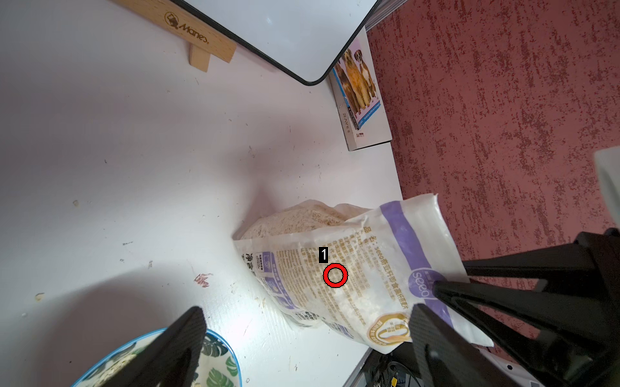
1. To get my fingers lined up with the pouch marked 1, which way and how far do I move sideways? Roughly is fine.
2 centimetres to the right
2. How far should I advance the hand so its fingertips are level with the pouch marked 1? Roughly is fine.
6 centimetres
